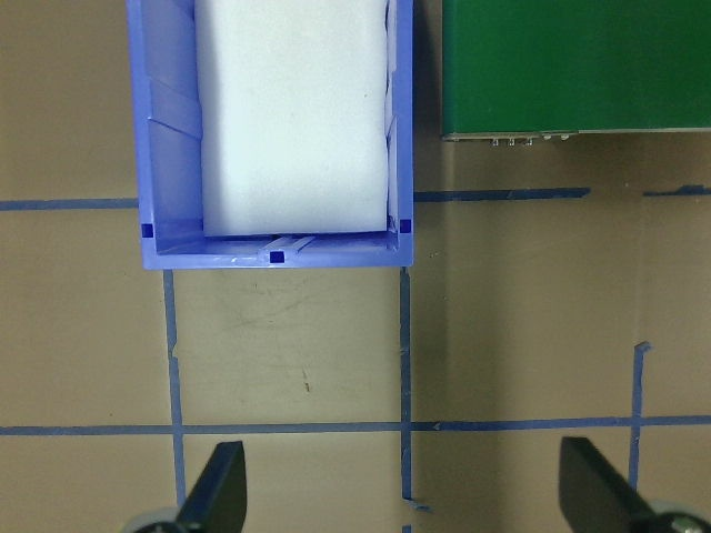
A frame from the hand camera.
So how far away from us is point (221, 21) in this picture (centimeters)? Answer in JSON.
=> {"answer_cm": 45.9}
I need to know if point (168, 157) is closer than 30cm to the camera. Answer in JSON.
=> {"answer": false}
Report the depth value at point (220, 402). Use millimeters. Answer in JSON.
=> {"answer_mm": 541}
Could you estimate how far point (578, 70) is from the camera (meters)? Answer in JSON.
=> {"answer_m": 0.423}
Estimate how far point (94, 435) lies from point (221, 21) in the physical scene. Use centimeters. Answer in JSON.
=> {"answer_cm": 44.1}
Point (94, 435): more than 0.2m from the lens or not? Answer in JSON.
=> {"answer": true}
